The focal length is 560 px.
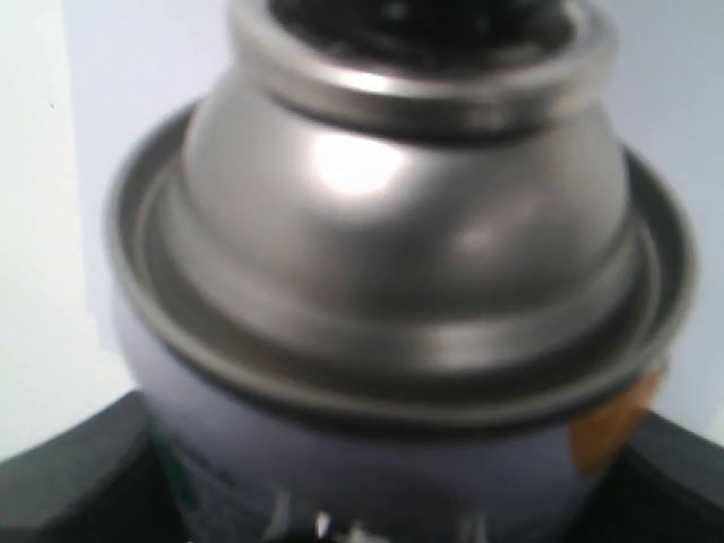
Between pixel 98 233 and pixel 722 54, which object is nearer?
pixel 722 54

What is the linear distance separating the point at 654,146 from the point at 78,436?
12.4 cm

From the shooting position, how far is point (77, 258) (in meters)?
0.219

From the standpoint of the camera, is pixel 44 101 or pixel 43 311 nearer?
pixel 44 101

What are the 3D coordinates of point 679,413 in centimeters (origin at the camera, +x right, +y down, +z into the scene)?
(8.4, 4.4, 14.9)

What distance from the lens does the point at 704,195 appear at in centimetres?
12.5

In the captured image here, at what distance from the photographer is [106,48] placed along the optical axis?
0.172 m

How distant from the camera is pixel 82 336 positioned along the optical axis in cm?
23.9

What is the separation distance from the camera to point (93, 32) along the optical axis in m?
0.171

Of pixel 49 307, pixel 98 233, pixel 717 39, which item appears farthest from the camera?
pixel 49 307

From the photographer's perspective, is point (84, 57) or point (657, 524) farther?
point (84, 57)

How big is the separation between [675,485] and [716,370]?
87 mm

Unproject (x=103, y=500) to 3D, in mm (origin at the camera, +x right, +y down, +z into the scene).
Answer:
(-31, 30, 67)

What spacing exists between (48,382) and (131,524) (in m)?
0.223

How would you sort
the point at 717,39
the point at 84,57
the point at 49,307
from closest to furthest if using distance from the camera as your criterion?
the point at 717,39
the point at 84,57
the point at 49,307

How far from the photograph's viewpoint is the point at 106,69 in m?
0.175

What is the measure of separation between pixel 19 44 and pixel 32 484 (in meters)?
0.168

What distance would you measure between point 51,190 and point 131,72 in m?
0.066

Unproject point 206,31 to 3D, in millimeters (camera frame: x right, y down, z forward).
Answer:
(-43, -60, 156)

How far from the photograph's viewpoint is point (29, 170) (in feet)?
0.683

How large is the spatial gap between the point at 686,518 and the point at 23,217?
234mm

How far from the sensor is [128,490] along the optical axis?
7.3 cm

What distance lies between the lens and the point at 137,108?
17.6cm
